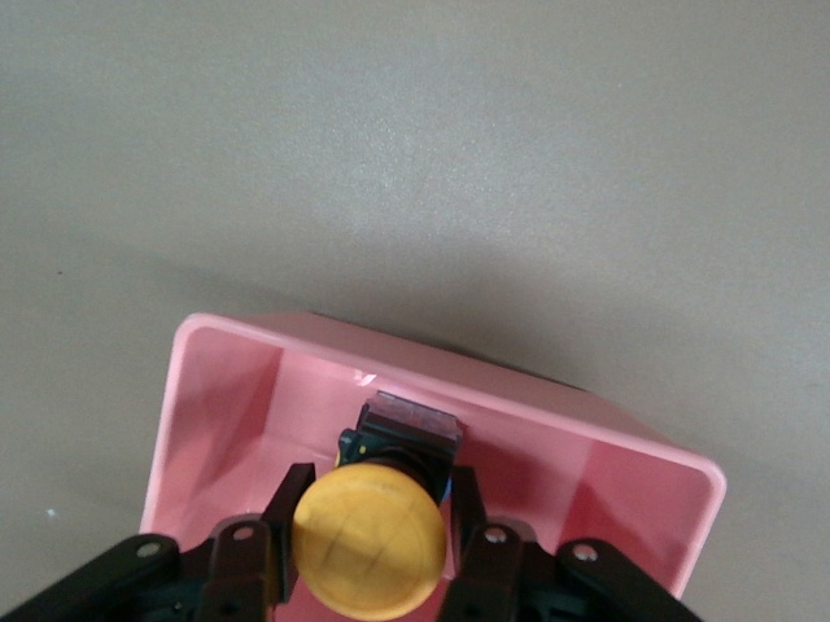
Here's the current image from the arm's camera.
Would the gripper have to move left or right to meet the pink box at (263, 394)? Left.
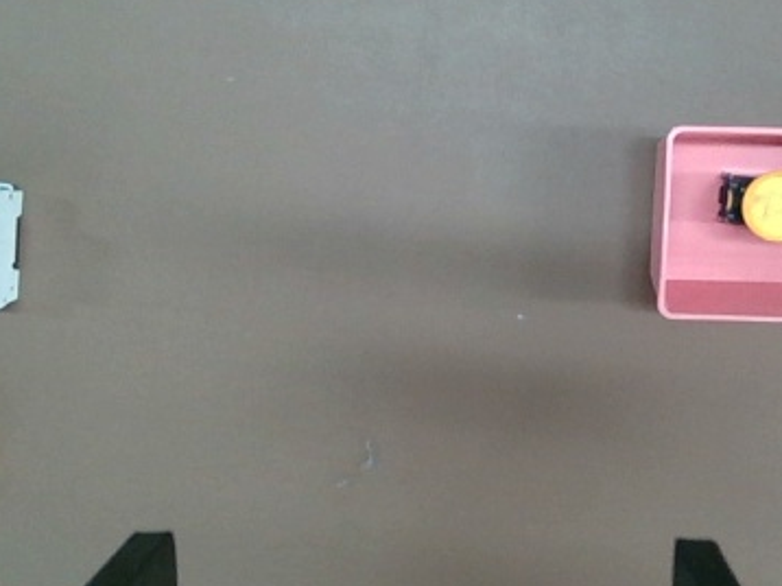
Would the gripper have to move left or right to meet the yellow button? Right.
